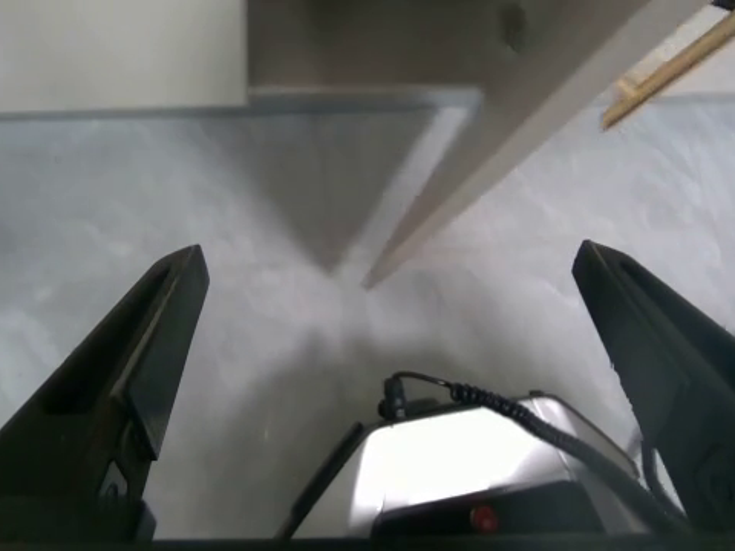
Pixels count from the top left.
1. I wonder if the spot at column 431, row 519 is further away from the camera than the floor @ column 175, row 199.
No.
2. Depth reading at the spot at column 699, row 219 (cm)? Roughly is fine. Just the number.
105
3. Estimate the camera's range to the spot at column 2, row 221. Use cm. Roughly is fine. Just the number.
76
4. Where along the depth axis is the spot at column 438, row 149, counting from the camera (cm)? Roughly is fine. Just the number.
95
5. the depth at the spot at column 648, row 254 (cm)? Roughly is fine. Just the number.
101
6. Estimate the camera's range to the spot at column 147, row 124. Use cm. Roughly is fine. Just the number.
85
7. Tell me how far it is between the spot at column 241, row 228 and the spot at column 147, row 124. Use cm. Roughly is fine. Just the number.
24
